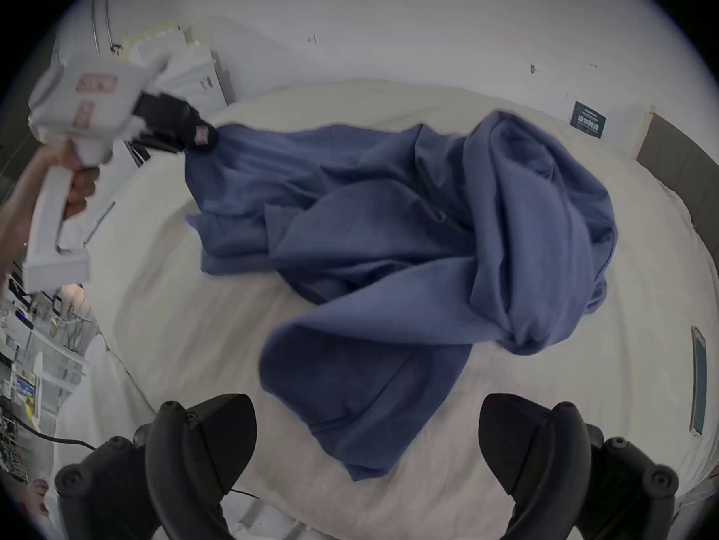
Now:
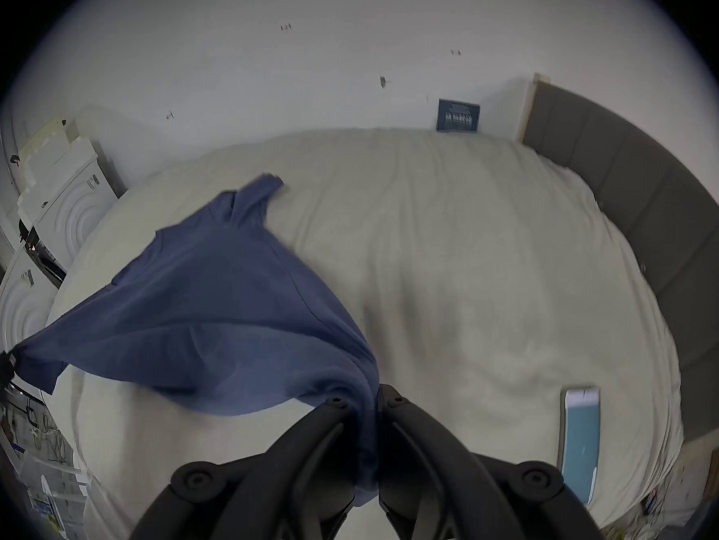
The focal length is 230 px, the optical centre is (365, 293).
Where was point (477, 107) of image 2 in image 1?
[603, 118]
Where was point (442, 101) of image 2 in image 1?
[577, 103]
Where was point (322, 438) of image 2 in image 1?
on the gripper
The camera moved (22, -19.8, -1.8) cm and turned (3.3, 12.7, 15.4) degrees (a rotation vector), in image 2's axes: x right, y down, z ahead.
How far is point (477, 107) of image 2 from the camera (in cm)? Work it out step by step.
Match in image 1: (603, 118)
Lens distortion: too large to triangulate
Depth ≈ 66.5 cm
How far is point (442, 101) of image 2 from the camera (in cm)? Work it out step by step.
Match in image 1: (577, 103)
Lens distortion: too large to triangulate
Depth ≈ 66.9 cm
